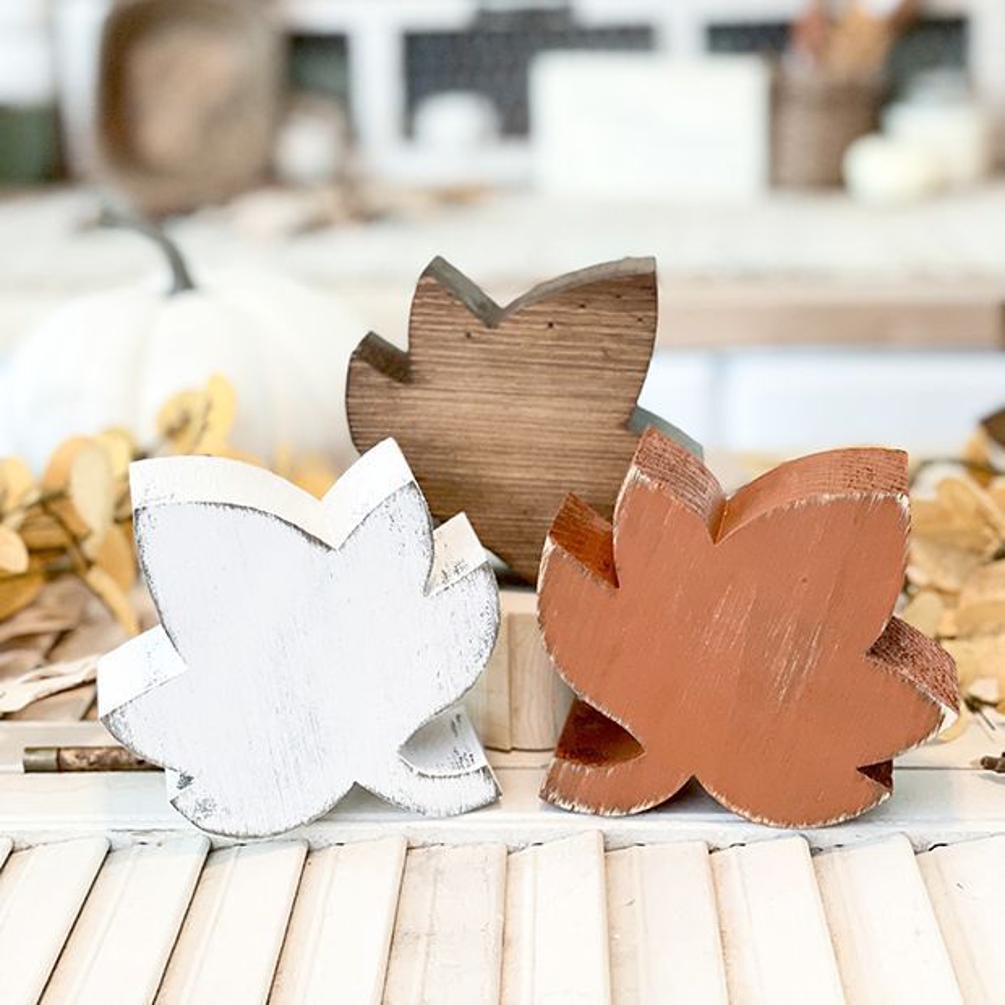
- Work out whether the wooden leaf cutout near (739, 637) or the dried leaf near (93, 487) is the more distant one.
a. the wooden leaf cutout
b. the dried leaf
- b.
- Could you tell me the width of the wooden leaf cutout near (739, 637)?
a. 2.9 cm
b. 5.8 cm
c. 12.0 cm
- c.
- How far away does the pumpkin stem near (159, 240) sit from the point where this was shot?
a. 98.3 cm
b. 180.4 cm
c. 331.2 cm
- a.
